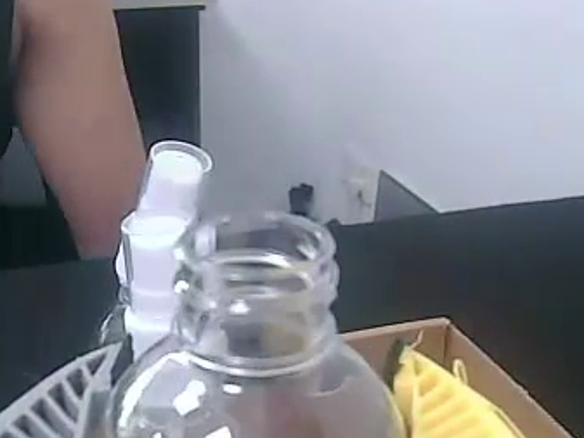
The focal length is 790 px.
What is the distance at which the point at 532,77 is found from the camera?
0.92 metres

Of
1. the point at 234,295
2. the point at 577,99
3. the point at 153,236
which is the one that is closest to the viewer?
the point at 234,295

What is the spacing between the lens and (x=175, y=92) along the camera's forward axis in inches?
61.61

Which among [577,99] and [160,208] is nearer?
[160,208]

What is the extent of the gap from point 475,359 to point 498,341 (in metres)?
0.10

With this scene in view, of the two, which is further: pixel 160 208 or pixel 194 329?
pixel 160 208

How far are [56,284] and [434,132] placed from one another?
0.86 meters

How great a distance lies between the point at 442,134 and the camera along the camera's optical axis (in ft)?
3.89

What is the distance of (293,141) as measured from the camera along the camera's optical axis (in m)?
1.61

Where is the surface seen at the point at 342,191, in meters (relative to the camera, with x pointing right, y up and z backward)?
(0.097, 0.054, -1.528)

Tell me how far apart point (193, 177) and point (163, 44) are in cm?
138.3

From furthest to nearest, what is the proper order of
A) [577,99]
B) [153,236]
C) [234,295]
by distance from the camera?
[577,99], [153,236], [234,295]

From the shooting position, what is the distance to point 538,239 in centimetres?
51.9

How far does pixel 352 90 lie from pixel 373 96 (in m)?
0.06

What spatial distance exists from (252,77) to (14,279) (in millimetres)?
1245

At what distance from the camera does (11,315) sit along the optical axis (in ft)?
1.35

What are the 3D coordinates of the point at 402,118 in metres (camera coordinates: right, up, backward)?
(0.178, 0.162, -1.284)

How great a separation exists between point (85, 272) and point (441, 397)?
372 millimetres

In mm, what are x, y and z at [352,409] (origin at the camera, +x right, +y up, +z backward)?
(8, -25, -105)

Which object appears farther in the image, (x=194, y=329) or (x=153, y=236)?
(x=153, y=236)

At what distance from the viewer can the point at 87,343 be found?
0.39m

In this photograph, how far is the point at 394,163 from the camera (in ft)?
4.41

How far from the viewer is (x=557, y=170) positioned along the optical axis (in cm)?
91.8
